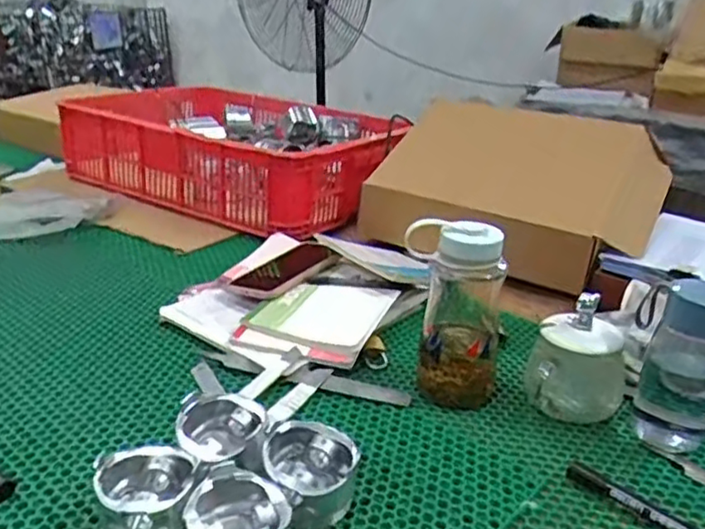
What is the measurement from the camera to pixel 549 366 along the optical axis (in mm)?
618

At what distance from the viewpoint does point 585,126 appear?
1.07 metres

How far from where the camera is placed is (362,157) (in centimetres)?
111.7

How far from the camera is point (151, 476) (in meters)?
0.51

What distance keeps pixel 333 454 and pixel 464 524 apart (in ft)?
0.38

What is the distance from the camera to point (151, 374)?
27.00 inches

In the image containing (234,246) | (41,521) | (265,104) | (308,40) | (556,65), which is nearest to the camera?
(41,521)

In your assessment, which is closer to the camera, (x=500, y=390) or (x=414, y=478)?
(x=414, y=478)

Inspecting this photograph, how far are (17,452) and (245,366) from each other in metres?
0.22

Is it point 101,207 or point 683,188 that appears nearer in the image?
point 101,207

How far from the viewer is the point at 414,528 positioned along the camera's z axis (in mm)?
508

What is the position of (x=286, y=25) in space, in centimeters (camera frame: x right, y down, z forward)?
(-22.5, -81.7, 226.7)

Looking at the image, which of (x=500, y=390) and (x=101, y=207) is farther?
(x=101, y=207)

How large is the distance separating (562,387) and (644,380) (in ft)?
0.40

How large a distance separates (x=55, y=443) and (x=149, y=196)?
25.14 inches

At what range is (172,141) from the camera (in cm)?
107.1

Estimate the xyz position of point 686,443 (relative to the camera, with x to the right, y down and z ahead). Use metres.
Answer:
(0.313, 0.167, 0.622)

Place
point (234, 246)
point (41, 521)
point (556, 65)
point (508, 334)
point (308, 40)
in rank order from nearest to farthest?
point (41, 521) → point (508, 334) → point (234, 246) → point (556, 65) → point (308, 40)

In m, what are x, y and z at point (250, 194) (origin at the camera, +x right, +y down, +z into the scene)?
(-0.155, -0.107, 1.014)

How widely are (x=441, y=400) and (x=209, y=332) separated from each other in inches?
10.62

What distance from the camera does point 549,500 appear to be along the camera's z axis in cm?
54.9

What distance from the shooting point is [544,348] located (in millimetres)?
628

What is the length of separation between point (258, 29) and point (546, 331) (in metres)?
1.99
